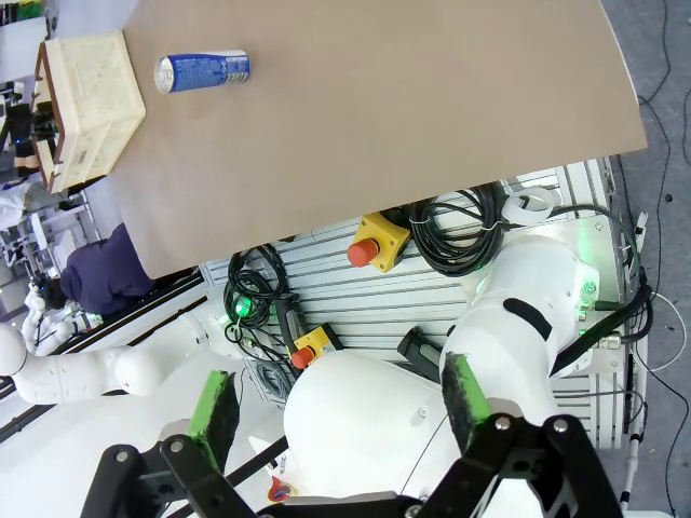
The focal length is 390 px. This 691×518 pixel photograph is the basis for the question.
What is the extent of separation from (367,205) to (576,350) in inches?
12.57

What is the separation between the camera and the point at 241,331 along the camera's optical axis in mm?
983

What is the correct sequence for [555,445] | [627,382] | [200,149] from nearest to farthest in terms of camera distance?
[555,445]
[627,382]
[200,149]

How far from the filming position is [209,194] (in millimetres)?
703

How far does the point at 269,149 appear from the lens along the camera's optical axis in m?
0.56

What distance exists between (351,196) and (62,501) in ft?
5.09

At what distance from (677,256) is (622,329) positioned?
2.951 ft

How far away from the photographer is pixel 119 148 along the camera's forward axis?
862 millimetres

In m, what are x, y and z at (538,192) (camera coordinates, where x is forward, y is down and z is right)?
(0.455, -0.094, 0.246)

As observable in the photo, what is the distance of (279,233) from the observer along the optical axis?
0.62 m

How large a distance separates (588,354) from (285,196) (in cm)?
50.7

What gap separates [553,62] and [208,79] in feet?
1.41

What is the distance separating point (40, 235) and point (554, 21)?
5.47 metres

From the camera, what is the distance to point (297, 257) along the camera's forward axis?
834 mm

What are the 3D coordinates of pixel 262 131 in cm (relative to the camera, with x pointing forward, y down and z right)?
(55.3, -20.2, -12.4)

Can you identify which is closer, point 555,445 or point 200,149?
point 555,445

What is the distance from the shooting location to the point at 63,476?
1059 millimetres

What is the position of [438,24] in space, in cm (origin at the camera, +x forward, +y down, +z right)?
(34.1, -24.8, 9.5)

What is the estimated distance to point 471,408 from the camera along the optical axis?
0.11 m

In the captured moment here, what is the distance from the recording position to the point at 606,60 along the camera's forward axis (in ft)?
0.85

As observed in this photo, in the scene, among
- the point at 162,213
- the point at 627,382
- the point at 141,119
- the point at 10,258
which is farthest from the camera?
the point at 10,258

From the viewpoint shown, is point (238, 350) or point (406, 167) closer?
point (406, 167)

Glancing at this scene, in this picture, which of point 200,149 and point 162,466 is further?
point 200,149
